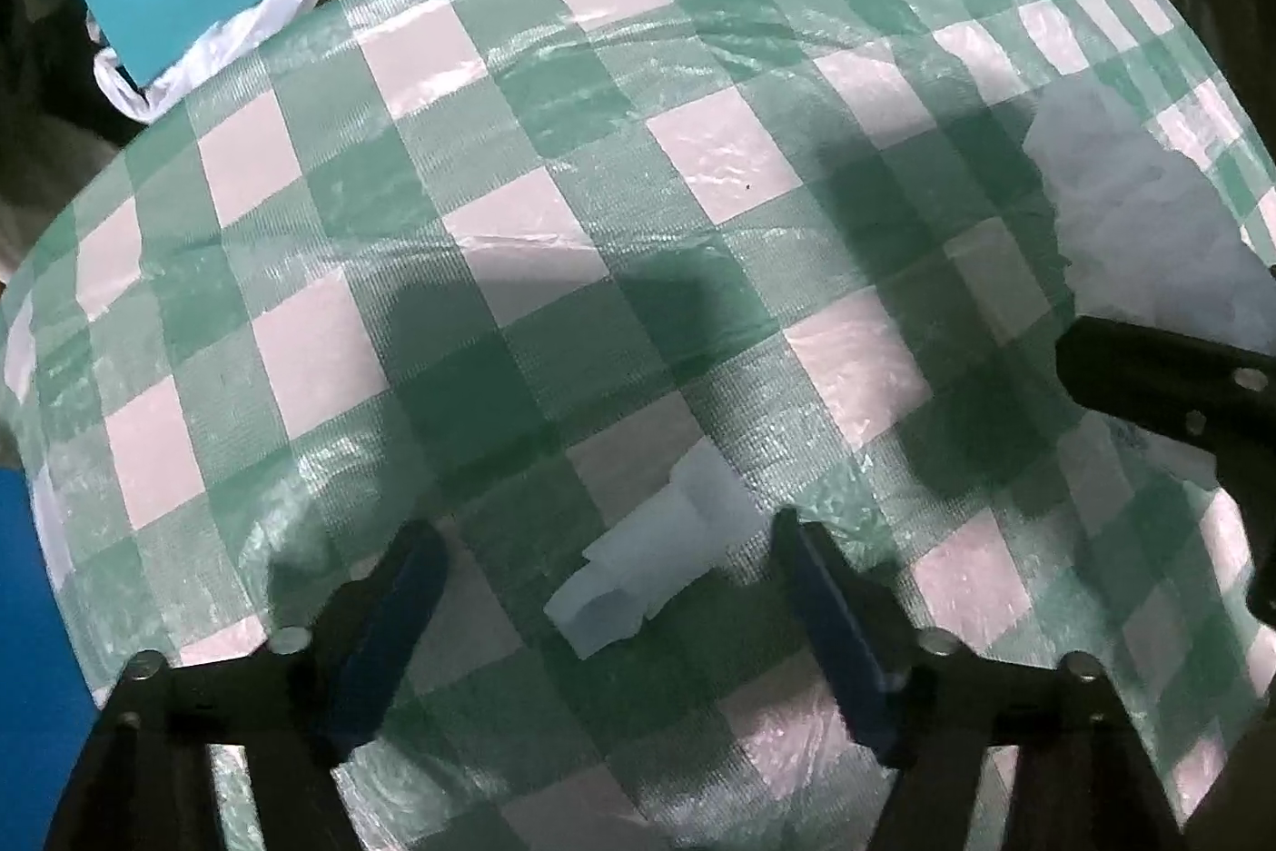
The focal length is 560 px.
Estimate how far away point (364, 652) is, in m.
0.073
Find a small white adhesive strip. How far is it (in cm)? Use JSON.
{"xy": [653, 557], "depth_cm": 11.0}
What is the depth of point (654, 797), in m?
0.106
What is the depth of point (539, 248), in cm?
13.3
